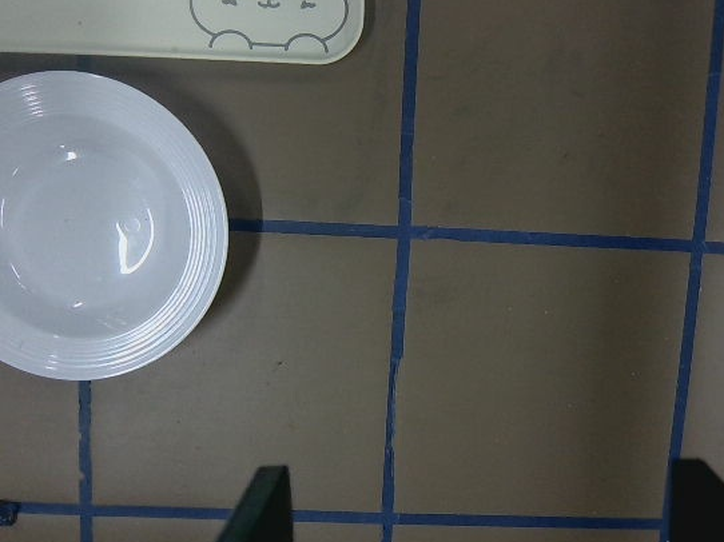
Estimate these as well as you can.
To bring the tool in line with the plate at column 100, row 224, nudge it left.
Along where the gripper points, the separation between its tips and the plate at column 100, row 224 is 31.8 centimetres.
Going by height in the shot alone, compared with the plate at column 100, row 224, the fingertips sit lower.
